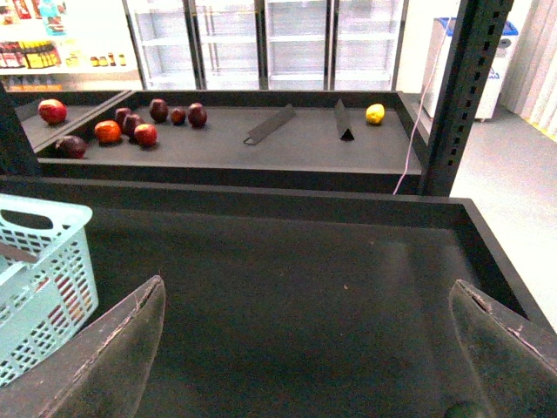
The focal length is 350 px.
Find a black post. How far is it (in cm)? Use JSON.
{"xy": [480, 22], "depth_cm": 57.5}
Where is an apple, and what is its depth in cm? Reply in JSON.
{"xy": [53, 111], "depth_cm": 141.3}
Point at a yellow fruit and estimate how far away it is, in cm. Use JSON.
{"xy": [376, 111], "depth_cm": 129.4}
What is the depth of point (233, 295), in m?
0.628
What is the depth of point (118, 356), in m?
0.075
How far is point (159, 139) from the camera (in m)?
1.259
